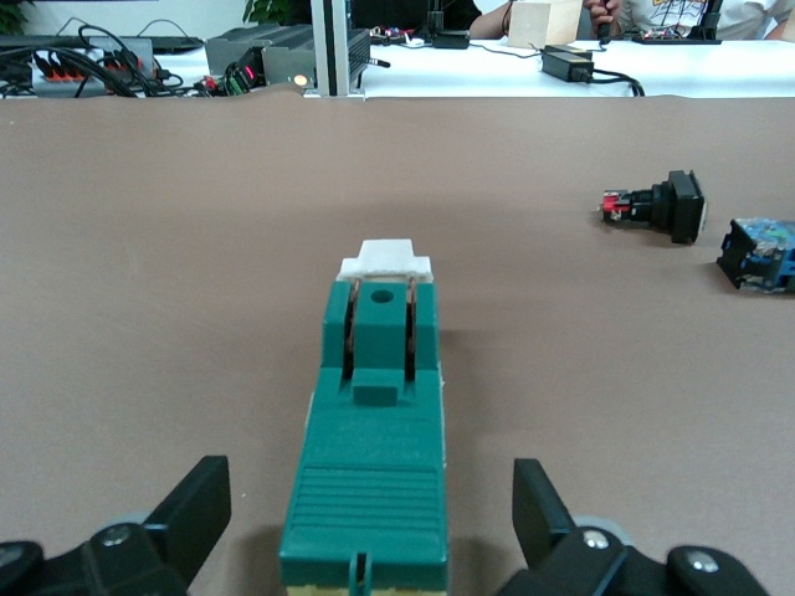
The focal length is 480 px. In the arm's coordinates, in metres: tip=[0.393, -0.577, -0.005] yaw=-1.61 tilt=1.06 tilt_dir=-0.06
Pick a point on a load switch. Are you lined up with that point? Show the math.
Load switch: at (374, 421)
Where the gripper would land if lowered vertically: (371, 485)
Offset right in the image ≈ 0.001 m
Offset up in the image ≈ 0.006 m
Image right, in the arm's axes = (cos(yaw), sin(yaw)) = (cos(-1.61), sin(-1.61)) = (-0.039, -0.999)
Image up, in the arm's axes = (-sin(yaw), cos(yaw)) = (0.999, -0.039)
Move = offset right · image right + offset up · image up = 0.001 · (-0.039, -0.999) + 0.006 · (0.999, -0.039) = (0.006, -0.001) m
Goal = tip + move = (0.393, -0.577) + (0.006, -0.001) = (0.399, -0.578) m
Length of the move = √(0.006² + (-0.001)²) = 0.006 m
Lined up (within 0.02 m)? 0.006 < 0.02, so yes
